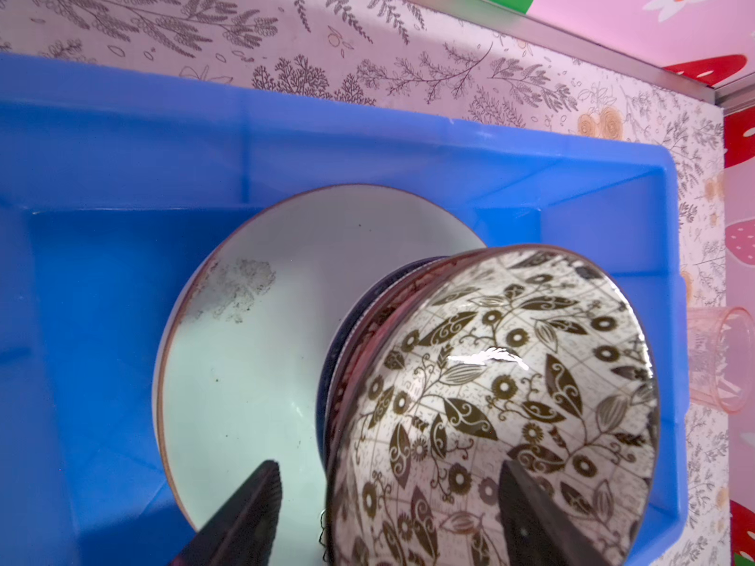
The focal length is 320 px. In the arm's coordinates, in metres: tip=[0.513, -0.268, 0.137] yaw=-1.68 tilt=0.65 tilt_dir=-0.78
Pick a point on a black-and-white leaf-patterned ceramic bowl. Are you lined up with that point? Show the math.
Black-and-white leaf-patterned ceramic bowl: pixel (490, 392)
Spot straight below the gripper: (319, 402)
Error right in the picture ≈ 0.064 m
Error up in the picture ≈ 0.011 m
Picture right, in the arm's axes = (cos(yaw), sin(yaw)) = (cos(-1.68), sin(-1.68)) = (-0.109, -0.994)
Picture up, in the arm's axes = (-sin(yaw), cos(yaw)) = (0.994, -0.109)
Move = error right × picture right + error up × picture up = 0.064 × (-0.109, -0.994) + 0.011 × (0.994, -0.109) = (0.004, -0.065) m
New position = tip + move = (0.513, -0.268) + (0.004, -0.065) = (0.517, -0.333) m
Distance to move = √(0.004² + (-0.065)²) = 0.065 m
Lined up (within 0.02 m)? 0.065 ≥ 0.02, so no
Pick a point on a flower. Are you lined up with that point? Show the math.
Flower: pixel (241, 281)
Spot straight below the gripper: (319, 402)
Error right in the picture ≈ -0.039 m
Error up in the picture ≈ 0.059 m
Picture right, in the arm's axes = (cos(yaw), sin(yaw)) = (cos(-1.68), sin(-1.68)) = (-0.109, -0.994)
Picture up, in the arm's axes = (-sin(yaw), cos(yaw)) = (0.994, -0.109)
Move = error right × picture right + error up × picture up = -0.039 × (-0.109, -0.994) + 0.059 × (0.994, -0.109) = (0.063, 0.032) m
New position = tip + move = (0.513, -0.268) + (0.063, 0.032) = (0.576, -0.236) m
Distance to move = √(0.063² + 0.032²) = 0.071 m
Lined up (within 0.02 m)? 0.071 ≥ 0.02, so no
